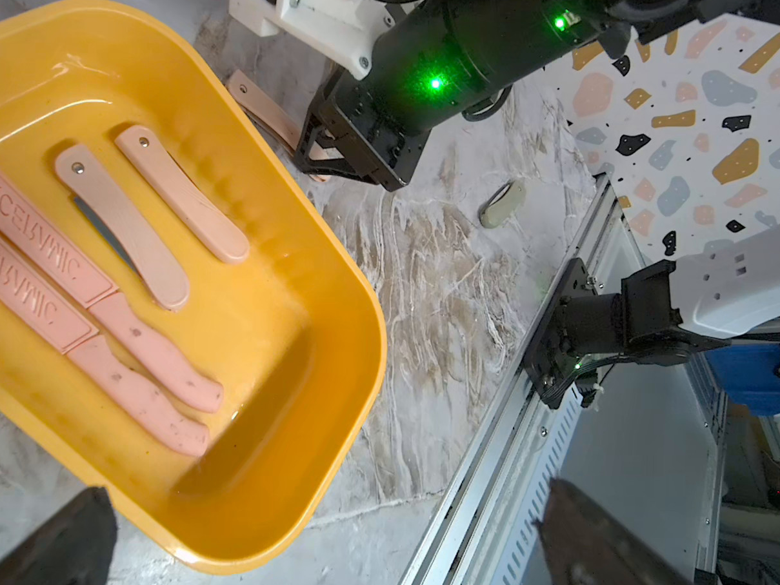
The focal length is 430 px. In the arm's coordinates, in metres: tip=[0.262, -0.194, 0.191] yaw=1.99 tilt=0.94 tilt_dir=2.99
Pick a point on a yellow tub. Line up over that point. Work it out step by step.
Yellow tub: pixel (79, 70)
Where the gripper would land: (133, 438)
Offset right in the image ≈ -0.052 m
Offset up in the image ≈ 0.172 m
Image right, in the arm's axes = (cos(yaw), sin(yaw)) = (cos(1.99), sin(1.99)) = (-0.407, 0.913)
Image up, in the arm's axes = (-sin(yaw), cos(yaw)) = (-0.913, -0.407)
Move = offset right × image right + offset up × image up = -0.052 × (-0.407, 0.913) + 0.172 × (-0.913, -0.407) = (-0.136, -0.117) m
New position = tip + move = (0.262, -0.194) + (-0.136, -0.117) = (0.126, -0.311) m
Length of the move = √((-0.136)² + (-0.117)²) = 0.179 m
Lined up before the move (within 0.02 m)? 0.179 ≥ 0.02, so no
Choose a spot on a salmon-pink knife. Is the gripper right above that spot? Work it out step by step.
Salmon-pink knife: pixel (14, 215)
Where the gripper would land: (133, 438)
Offset right in the image ≈ -0.068 m
Offset up in the image ≈ 0.100 m
Image right, in the arm's axes = (cos(yaw), sin(yaw)) = (cos(1.99), sin(1.99)) = (-0.407, 0.913)
Image up, in the arm's axes = (-sin(yaw), cos(yaw)) = (-0.913, -0.407)
Move = offset right × image right + offset up × image up = -0.068 × (-0.407, 0.913) + 0.100 × (-0.913, -0.407) = (-0.064, -0.103) m
New position = tip + move = (0.262, -0.194) + (-0.064, -0.103) = (0.198, -0.297) m
Length of the move = √((-0.064)² + (-0.103)²) = 0.121 m
Lined up (within 0.02 m)? 0.121 ≥ 0.02, so no
